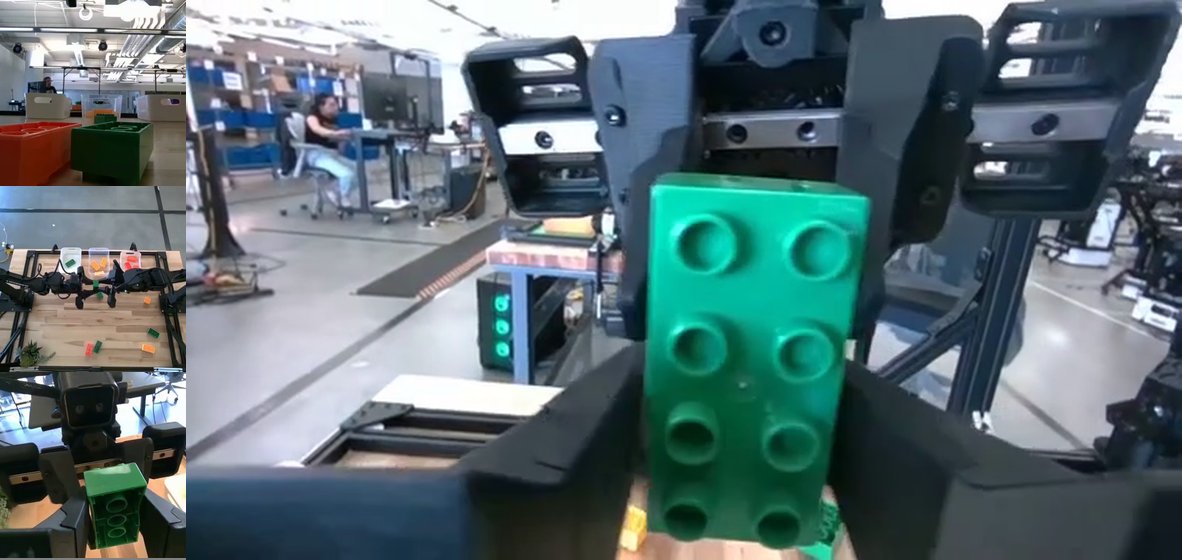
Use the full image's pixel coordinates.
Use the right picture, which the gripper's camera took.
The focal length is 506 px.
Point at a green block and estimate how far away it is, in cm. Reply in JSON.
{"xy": [749, 395], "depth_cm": 8.6}
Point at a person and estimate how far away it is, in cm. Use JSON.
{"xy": [326, 127], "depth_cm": 457.2}
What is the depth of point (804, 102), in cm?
13.7
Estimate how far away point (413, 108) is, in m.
4.616
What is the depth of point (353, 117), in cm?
469.4
